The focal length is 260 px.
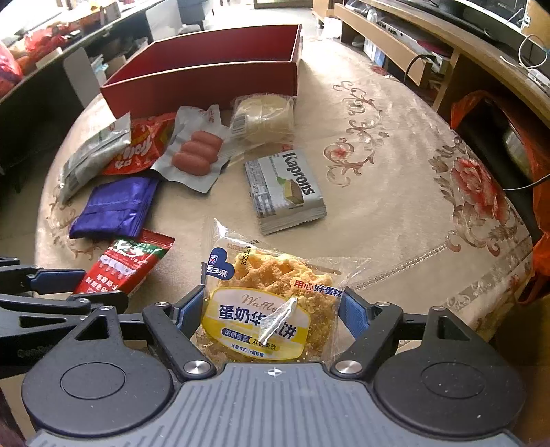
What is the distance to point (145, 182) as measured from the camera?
230 millimetres

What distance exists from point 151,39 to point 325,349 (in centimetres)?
131.6

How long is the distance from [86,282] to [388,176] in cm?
28.8

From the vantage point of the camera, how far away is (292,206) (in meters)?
0.206

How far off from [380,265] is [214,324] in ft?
0.457

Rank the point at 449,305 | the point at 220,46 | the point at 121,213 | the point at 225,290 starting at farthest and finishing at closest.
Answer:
the point at 220,46, the point at 121,213, the point at 449,305, the point at 225,290

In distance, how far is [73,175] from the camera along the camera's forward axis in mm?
238

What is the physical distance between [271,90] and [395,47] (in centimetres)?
36.7

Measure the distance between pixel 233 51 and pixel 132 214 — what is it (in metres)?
0.346

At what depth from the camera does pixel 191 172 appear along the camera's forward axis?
240 mm

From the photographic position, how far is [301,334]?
114 millimetres

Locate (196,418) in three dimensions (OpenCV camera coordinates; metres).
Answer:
(-0.015, 0.036, 0.038)

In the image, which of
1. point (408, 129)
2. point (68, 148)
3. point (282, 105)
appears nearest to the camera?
point (282, 105)

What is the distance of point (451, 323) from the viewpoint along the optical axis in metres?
0.071

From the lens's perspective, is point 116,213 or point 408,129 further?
point 408,129

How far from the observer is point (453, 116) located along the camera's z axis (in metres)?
0.347

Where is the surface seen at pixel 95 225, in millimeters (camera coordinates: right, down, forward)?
(-175, -7, 205)

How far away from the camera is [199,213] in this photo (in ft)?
0.740

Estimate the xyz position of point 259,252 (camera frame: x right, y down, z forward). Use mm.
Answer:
(-8, 10, 134)

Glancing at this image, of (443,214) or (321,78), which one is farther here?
(321,78)

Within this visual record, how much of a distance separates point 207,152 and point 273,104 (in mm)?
84

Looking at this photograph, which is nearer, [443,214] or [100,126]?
[443,214]

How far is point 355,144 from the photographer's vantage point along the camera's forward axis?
0.843ft
